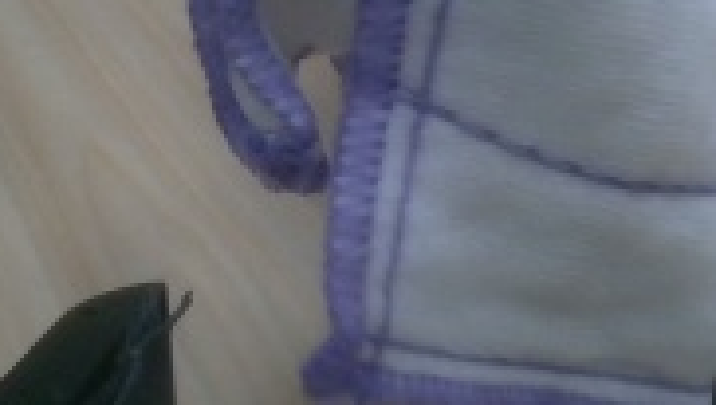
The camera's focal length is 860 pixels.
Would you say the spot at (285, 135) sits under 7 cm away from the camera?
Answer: no
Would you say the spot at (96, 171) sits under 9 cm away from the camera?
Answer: no
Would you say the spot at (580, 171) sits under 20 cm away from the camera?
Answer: yes
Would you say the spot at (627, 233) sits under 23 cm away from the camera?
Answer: yes
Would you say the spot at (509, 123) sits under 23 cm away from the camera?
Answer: yes
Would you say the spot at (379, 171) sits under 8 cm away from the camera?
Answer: no
